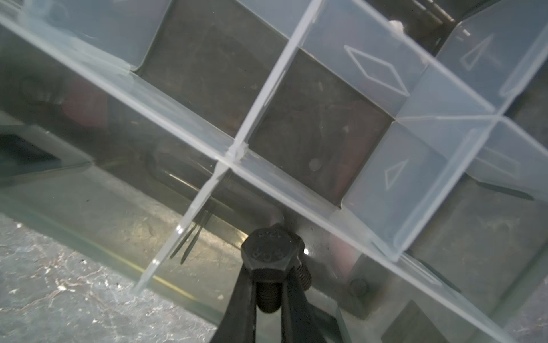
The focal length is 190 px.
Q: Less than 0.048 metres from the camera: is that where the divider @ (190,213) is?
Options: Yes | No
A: No
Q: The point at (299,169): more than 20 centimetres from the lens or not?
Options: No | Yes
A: No
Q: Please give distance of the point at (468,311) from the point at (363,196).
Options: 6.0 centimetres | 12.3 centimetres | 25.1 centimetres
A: 6.0 centimetres
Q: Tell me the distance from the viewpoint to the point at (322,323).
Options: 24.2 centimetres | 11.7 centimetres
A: 11.7 centimetres
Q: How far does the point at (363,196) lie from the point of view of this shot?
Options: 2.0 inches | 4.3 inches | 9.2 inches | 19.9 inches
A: 4.3 inches
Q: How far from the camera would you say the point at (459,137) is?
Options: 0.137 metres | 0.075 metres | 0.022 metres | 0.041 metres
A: 0.075 metres
